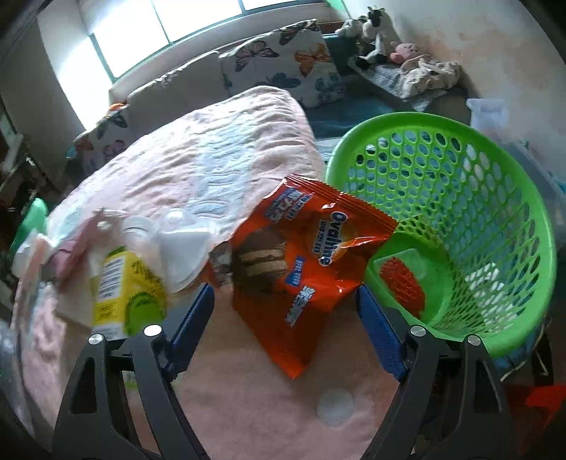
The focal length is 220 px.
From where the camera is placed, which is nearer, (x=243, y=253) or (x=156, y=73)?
(x=243, y=253)

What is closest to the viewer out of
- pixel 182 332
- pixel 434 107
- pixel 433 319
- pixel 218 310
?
pixel 182 332

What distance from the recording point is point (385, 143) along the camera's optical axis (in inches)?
8.96

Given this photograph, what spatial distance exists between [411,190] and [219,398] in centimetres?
35.0

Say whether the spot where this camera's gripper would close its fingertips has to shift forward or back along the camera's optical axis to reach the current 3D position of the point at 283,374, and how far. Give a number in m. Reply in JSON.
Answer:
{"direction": "back", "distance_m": 0.020}

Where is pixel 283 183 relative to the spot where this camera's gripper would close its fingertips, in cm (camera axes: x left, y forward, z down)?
(0.2, 2.2, -6.8)

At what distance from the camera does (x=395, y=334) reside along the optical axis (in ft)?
0.222

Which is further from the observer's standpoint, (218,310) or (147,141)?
(147,141)

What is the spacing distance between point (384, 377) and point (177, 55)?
2.095 meters

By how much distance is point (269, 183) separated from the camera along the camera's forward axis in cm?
20.4

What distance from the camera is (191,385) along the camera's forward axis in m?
0.112

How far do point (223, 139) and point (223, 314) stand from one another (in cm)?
25.7

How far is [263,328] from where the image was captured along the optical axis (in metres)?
0.121

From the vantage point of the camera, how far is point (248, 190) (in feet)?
0.693

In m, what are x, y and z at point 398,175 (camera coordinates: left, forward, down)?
(-0.162, 0.274, -0.075)

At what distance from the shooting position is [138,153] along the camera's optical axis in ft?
1.316

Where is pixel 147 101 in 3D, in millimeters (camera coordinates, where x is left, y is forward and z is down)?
(745, 857, -684)

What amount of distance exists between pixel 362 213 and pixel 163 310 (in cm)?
16.4

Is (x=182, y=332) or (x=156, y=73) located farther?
(x=156, y=73)

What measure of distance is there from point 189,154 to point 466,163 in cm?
40.8

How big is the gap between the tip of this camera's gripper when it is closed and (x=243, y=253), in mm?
34

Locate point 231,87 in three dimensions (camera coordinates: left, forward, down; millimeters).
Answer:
(267, 897, -698)

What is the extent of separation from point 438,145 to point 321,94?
3.030ft

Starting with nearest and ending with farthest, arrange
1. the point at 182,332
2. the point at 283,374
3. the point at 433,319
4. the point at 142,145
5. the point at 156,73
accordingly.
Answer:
the point at 182,332 < the point at 283,374 < the point at 433,319 < the point at 142,145 < the point at 156,73

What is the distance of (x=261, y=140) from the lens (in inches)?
10.44

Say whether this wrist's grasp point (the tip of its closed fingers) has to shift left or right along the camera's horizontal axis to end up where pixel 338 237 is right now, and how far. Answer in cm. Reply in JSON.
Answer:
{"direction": "right", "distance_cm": 3.0}

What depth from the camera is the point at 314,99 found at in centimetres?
95.5
